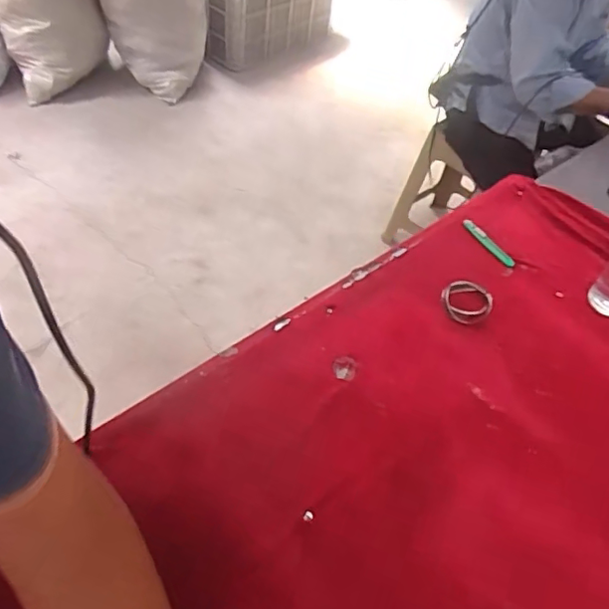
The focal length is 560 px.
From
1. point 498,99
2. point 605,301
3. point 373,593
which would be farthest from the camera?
point 498,99

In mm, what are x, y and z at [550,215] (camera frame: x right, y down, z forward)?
(430, -155, 976)

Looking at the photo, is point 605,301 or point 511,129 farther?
point 511,129

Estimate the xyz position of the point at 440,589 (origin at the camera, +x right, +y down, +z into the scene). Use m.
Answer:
(0.146, 0.306, 0.600)

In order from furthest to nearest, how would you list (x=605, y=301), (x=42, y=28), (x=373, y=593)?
(x=42, y=28) > (x=605, y=301) > (x=373, y=593)

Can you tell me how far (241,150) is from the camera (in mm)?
2082

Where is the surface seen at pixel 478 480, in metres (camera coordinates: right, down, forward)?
(0.210, 0.212, 0.675)

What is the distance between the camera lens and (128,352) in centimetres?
149.4

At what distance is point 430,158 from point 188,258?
2.498ft

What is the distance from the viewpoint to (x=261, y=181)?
6.566 ft

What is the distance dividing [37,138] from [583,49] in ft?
6.041

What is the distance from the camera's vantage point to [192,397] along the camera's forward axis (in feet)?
2.359

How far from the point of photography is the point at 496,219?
3.144 feet

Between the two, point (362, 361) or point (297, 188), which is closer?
point (362, 361)

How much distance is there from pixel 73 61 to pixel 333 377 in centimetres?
188.3

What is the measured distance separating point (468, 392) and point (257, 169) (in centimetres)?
147.7

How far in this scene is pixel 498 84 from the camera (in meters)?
1.338

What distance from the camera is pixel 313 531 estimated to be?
63.5 centimetres

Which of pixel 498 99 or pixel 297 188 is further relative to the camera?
pixel 297 188

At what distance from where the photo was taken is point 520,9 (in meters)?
1.181

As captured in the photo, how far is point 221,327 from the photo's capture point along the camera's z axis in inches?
60.86

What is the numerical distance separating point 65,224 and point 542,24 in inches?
56.37

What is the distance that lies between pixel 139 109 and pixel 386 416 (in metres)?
1.927
